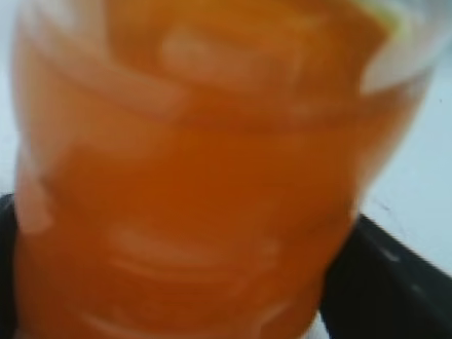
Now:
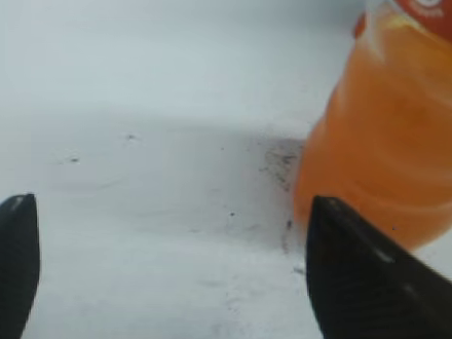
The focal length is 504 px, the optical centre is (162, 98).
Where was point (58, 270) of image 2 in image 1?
out of view
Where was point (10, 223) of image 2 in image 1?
on the gripper
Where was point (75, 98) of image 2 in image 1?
out of view
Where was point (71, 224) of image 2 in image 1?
out of view
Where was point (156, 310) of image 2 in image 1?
out of view
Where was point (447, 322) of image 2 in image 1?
on the gripper
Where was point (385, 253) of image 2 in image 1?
on the gripper
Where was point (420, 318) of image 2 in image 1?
on the gripper
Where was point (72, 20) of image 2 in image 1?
out of view
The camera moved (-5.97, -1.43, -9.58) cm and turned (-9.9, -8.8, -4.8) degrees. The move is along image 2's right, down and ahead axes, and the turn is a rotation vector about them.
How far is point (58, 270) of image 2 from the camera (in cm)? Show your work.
Same point in image 1: out of view, so can't triangulate
Depth by eye ≈ 22.8 cm
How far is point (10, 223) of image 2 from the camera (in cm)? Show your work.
Same point in image 1: it moves with the camera, so can't triangulate
Depth by eye ≈ 9.8 cm
